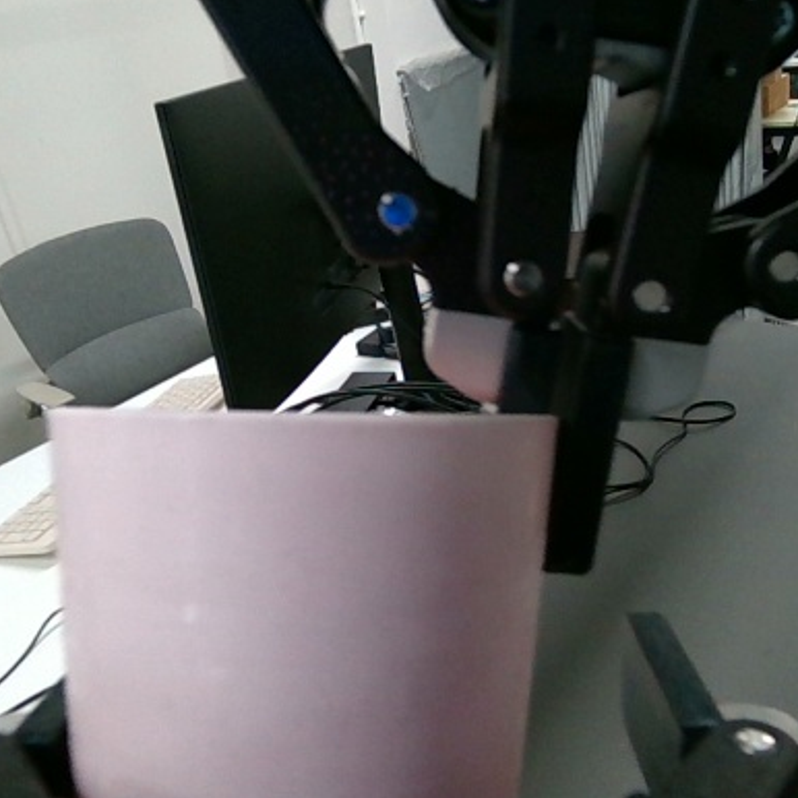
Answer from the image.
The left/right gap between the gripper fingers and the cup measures 0.6 cm to the left.
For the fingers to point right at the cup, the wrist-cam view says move up.
